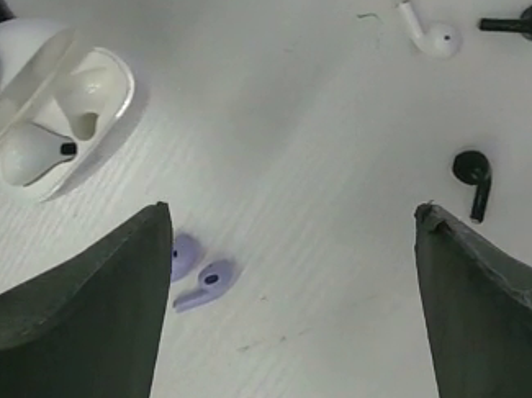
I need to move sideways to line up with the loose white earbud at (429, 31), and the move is 59 millimetres to the right.
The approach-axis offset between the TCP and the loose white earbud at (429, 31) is 135 millimetres.
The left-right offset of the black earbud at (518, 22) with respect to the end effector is 97 millimetres to the right.
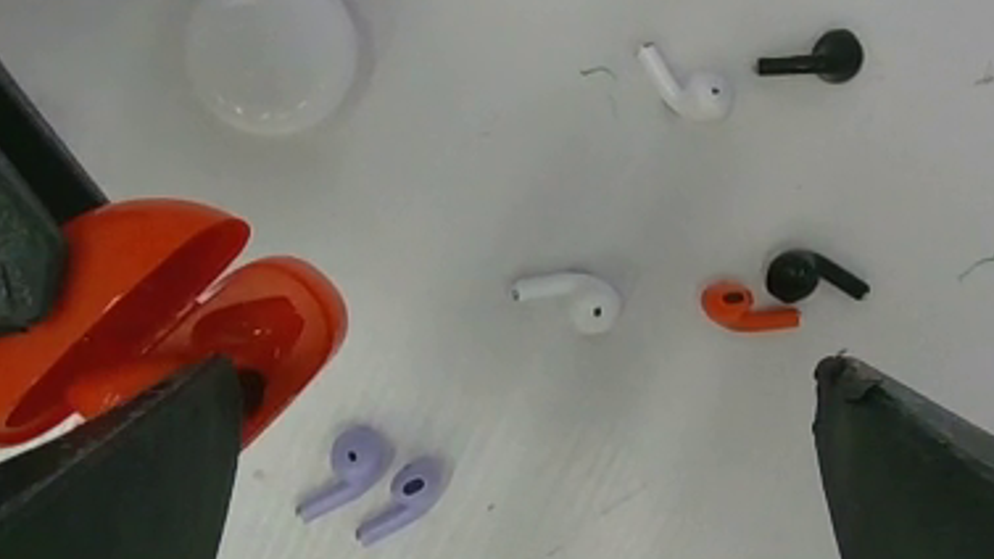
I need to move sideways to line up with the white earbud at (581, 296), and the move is 15 millimetres to the right.
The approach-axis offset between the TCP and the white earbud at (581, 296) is 106 millimetres.
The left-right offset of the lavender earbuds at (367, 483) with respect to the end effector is 48 millimetres to the left.
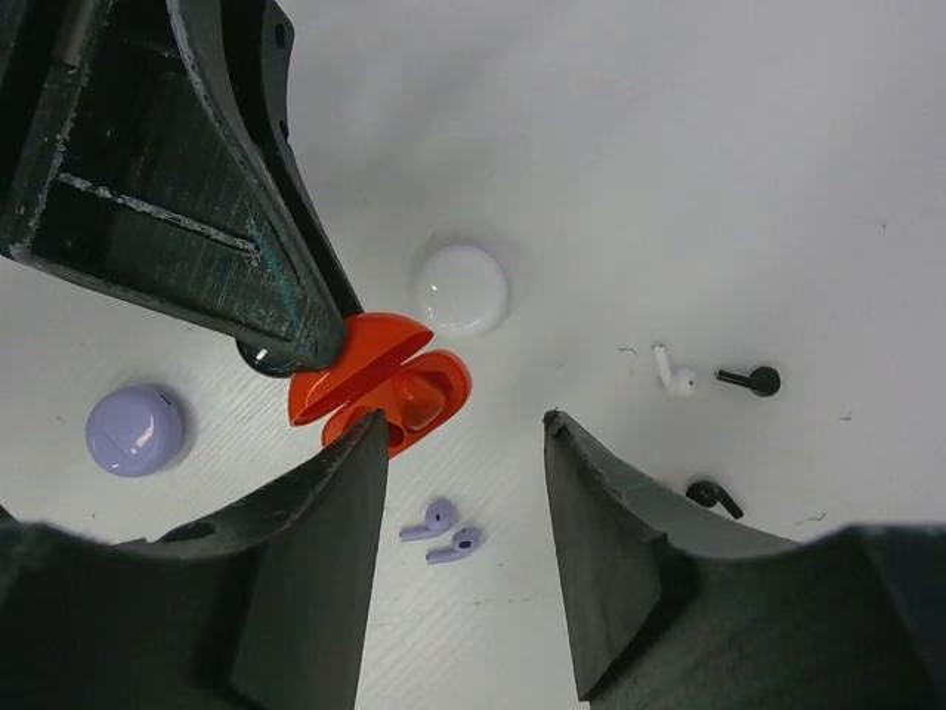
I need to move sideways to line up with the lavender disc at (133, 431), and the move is 179 millimetres to the left.
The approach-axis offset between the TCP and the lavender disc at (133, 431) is 82 millimetres.
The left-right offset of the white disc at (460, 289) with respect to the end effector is 4 millimetres to the left.
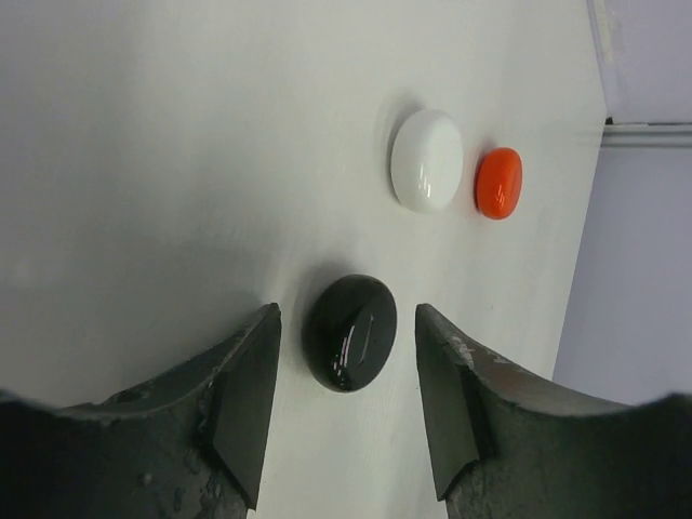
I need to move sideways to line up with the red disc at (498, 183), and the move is 98 millimetres to the right.
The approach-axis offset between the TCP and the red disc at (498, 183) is 130 millimetres.
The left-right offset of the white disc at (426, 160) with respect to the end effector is 36 millimetres to the right.
